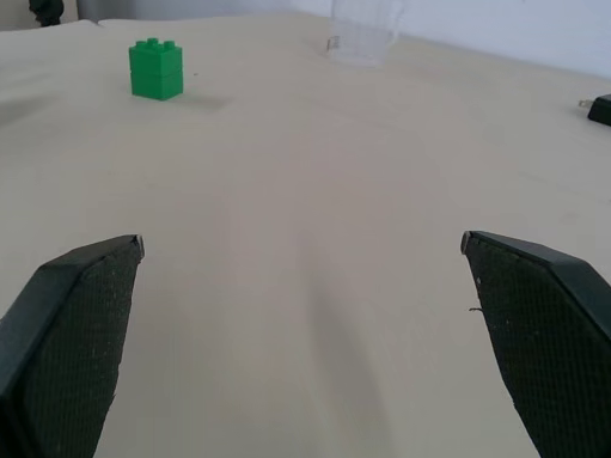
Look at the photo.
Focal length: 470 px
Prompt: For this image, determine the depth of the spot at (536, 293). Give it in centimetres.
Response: 7.8 cm

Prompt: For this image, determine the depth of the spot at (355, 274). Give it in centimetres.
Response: 21.5 cm

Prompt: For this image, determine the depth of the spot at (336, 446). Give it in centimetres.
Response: 14.1 cm

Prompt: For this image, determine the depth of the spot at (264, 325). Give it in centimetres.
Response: 18.2 cm

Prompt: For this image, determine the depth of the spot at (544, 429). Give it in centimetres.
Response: 7.5 cm

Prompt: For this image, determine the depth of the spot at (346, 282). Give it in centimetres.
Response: 20.9 cm

